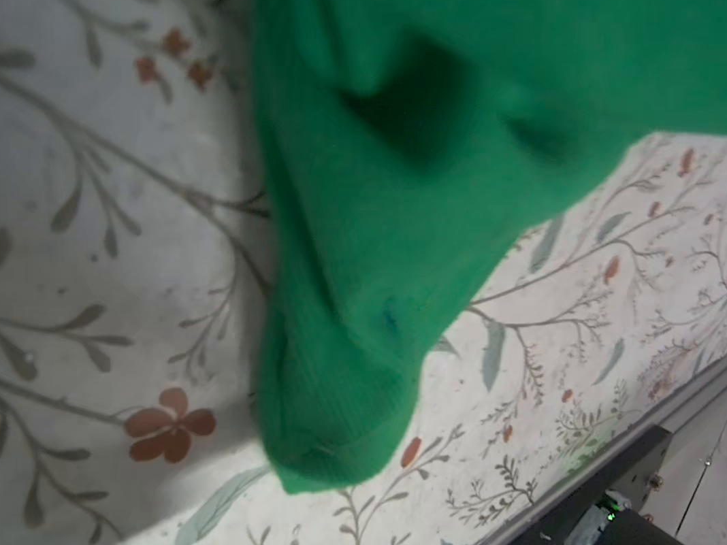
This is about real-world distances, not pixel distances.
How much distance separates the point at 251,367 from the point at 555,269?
0.404ft

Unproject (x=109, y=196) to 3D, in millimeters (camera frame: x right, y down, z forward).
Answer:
(-43, -12, 76)

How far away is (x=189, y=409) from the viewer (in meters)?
0.10

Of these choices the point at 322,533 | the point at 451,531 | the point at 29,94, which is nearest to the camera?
the point at 29,94

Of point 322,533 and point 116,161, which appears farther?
point 322,533

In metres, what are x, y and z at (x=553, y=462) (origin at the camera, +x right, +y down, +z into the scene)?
(0.098, 0.093, 0.238)

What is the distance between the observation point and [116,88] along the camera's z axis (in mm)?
73

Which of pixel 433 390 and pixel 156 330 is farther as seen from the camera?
pixel 433 390

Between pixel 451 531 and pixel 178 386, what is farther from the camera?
pixel 451 531

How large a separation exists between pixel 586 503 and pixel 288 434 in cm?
23.1

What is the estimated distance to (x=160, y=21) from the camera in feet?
0.25

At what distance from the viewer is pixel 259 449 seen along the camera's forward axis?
11.1 centimetres

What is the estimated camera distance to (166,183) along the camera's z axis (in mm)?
82

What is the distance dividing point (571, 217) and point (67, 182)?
6.23 inches

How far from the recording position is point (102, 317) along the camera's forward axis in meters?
0.08

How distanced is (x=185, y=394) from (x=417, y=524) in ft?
0.39

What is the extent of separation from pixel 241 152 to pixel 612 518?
0.29 meters

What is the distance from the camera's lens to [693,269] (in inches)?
10.72

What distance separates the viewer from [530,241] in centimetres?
16.1

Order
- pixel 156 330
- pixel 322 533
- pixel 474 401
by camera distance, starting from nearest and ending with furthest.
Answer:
pixel 156 330 < pixel 322 533 < pixel 474 401

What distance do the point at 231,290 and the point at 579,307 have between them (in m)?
0.16

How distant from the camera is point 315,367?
9.1 centimetres

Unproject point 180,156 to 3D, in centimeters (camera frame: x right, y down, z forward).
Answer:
(-3.3, -1.9, 8.2)
